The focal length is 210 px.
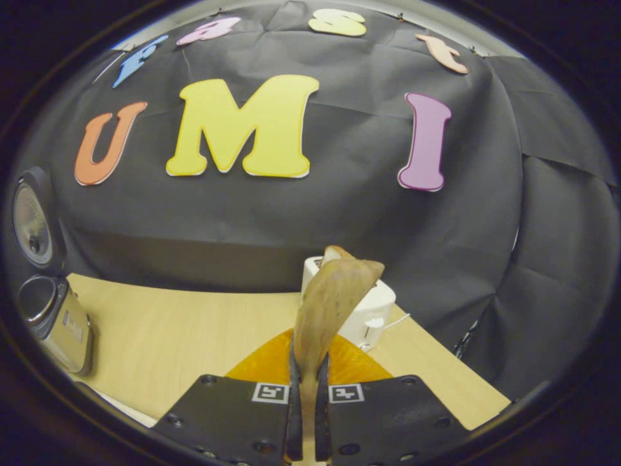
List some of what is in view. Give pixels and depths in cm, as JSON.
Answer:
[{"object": "toaster", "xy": [362, 314], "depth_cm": 29.6}, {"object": "wooden spoon", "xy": [327, 311], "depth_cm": 9.0}]

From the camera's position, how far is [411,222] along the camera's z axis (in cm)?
52.0

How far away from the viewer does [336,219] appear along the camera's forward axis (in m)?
0.484

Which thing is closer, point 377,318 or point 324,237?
point 377,318

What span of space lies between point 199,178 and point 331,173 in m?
0.296

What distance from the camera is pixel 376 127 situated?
42.6 centimetres

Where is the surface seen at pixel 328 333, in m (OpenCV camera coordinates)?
(0.009, 0.052, 0.088)

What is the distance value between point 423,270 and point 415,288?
0.074 metres

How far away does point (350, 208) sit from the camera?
1.574ft

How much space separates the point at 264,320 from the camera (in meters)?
0.441

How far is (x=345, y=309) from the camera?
0.297 ft

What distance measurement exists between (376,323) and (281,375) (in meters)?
0.274

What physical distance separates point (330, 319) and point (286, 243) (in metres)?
0.403

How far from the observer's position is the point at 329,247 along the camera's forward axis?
43.9 cm

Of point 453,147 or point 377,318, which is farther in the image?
point 453,147

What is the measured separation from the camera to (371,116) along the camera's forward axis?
421 mm

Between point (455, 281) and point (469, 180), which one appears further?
point (455, 281)

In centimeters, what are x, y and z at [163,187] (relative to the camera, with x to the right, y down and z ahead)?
(-34.8, -13.5, 41.4)
